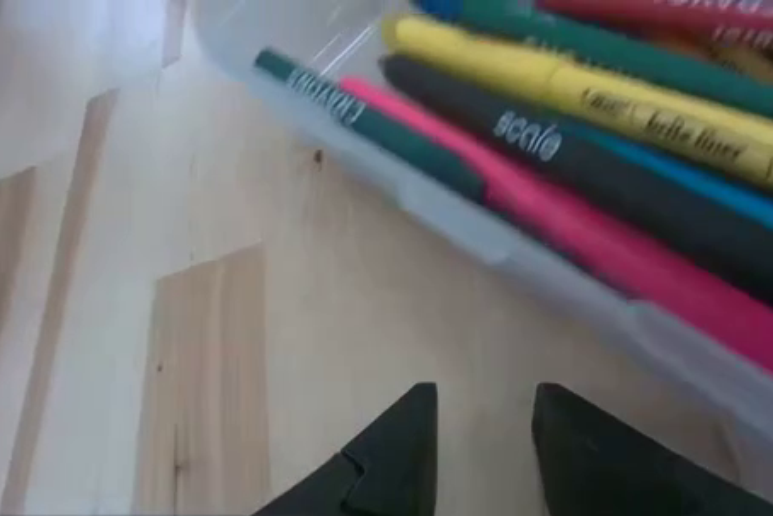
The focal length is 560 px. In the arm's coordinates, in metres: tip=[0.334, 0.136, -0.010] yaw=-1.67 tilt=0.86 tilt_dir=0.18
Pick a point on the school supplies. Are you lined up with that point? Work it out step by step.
School supplies: pixel (659, 188)
Where the gripper would land, going straight down: (498, 415)
Gap right in the picture ~ 0.034 m
Gap up in the picture ~ 0.023 m
Picture right, in the arm's axes = (cos(yaw), sin(yaw)) = (cos(-1.67), sin(-1.67)) = (-0.099, -0.995)
Picture up, in the arm's axes = (-sin(yaw), cos(yaw)) = (0.995, -0.099)
Move = gap right * picture right + gap up * picture up = 0.034 * (-0.099, -0.995) + 0.023 * (0.995, -0.099) = (0.020, -0.036) m
New position = tip + move = (0.334, 0.136) + (0.020, -0.036) = (0.354, 0.100) m
Distance to move = sqrt(0.020**2 + (-0.036)**2) = 0.041 m
Lined up (within 0.02 m)? 0.041 >= 0.02, so no
